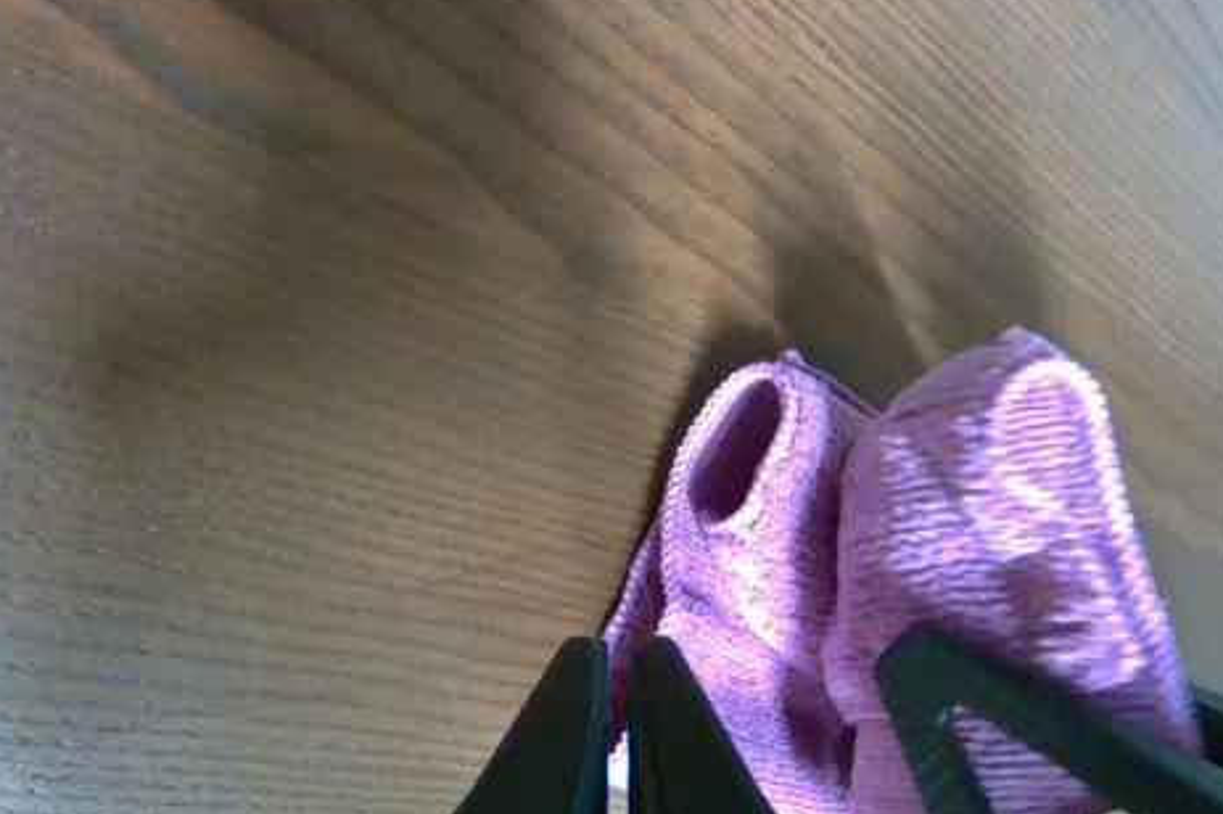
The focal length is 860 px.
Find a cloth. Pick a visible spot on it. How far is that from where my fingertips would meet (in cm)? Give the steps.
Where the fingertips would meet: at (602, 678), depth ~ 9.5 cm
Cloth: at (825, 543), depth ~ 19.0 cm
Forward = object depth - fingertip depth = 19.0 - 9.5 = 9.5 cm
Right of the fingertips ~ 4.8 cm
Down from the fingertips ~ 0.4 cm
Total distance = sqrt(forward**2 + right**2 + down**2) = sqrt(9.5**2 + 4.8**2 + 0.4**2) = 10.7 cm
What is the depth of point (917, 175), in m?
0.27
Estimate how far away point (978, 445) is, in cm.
15.9
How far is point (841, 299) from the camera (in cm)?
25.0
